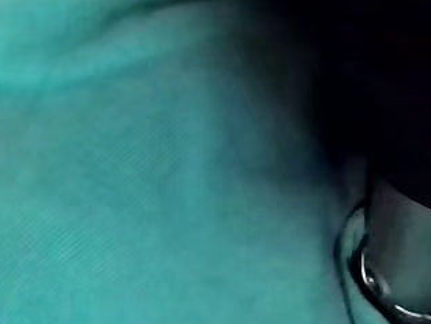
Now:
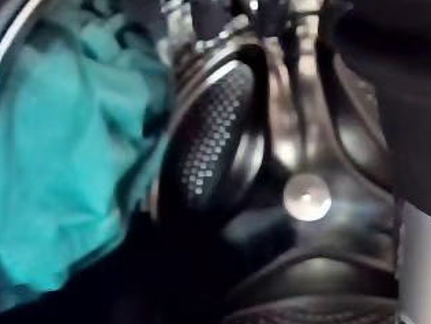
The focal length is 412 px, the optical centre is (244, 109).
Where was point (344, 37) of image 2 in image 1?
on the gripper
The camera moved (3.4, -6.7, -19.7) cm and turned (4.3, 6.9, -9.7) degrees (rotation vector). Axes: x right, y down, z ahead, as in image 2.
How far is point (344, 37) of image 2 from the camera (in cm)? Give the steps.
Match in image 1: it moves with the camera, so can't triangulate
Depth by eye ≈ 7.1 cm
